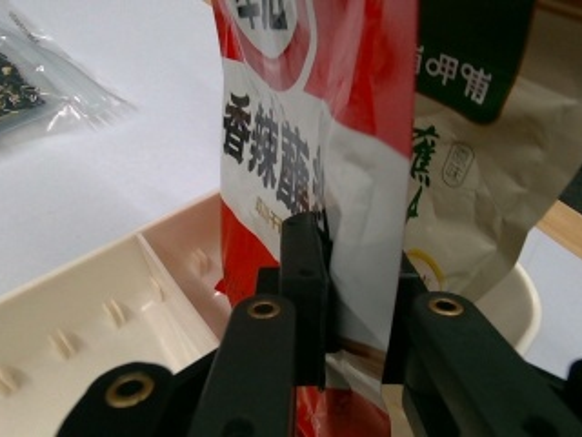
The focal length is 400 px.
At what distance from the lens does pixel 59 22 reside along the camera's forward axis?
37.7 centimetres

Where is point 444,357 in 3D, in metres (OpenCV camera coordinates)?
(0.023, 0.021, 0.059)

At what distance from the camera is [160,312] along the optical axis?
0.680 ft

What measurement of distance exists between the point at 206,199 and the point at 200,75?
20.1 cm

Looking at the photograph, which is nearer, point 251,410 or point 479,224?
point 251,410

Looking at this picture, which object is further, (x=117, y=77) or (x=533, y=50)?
(x=117, y=77)

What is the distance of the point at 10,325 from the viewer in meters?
0.159

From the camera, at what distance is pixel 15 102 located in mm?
283

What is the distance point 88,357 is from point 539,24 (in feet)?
0.709

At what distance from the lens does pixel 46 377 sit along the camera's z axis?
180mm

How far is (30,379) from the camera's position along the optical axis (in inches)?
6.98

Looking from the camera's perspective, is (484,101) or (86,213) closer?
(484,101)

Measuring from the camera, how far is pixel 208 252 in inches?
8.81

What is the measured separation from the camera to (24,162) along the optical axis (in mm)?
265

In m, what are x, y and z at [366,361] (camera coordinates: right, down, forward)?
(0.015, 0.028, 0.076)

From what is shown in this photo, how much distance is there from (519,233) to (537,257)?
183mm

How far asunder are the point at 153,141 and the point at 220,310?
149 mm
